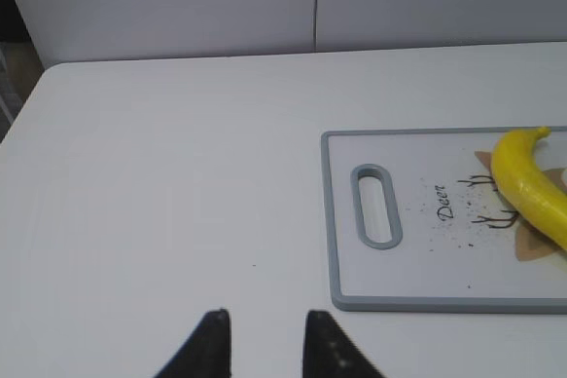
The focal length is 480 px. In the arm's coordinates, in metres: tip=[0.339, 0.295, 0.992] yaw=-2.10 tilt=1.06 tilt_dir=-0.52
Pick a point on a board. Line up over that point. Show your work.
Board: pixel (411, 297)
Going straight down, the gripper lands: below the picture
Offset right in the picture ≈ 0.120 m
Offset up in the picture ≈ 0.152 m
Picture right, in the arm's axes = (cos(yaw), sin(yaw)) = (cos(-2.10), sin(-2.10)) = (-0.505, -0.863)
Picture up, in the arm's axes = (-sin(yaw), cos(yaw)) = (0.863, -0.505)
Move = offset right * picture right + offset up * picture up = 0.120 * (-0.505, -0.863) + 0.152 * (0.863, -0.505) = (0.071, -0.180) m
Goal = tip + move = (0.339, 0.295) + (0.071, -0.180) = (0.410, 0.115) m
Distance to move = sqrt(0.071^2 + (-0.180)^2) = 0.193 m
Lined up before the move (within 0.02 m)? 0.193 >= 0.02, so no
